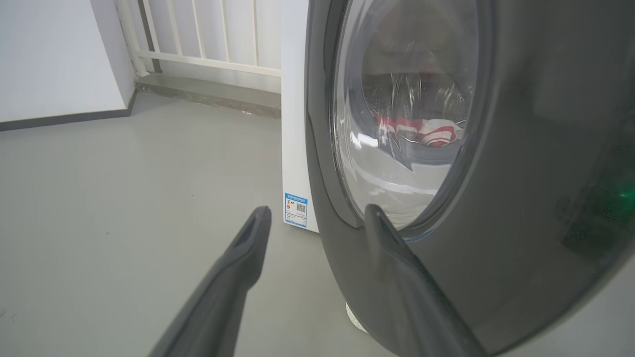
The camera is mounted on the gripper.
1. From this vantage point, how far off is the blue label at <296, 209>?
0.67 meters
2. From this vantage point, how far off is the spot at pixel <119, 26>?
1.28 meters
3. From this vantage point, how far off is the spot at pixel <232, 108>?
1.41 meters
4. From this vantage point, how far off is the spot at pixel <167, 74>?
1.56 meters
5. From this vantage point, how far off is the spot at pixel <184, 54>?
1.38 meters
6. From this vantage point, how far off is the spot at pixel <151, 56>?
1.41 meters
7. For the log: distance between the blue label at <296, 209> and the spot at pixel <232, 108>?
1.02 meters
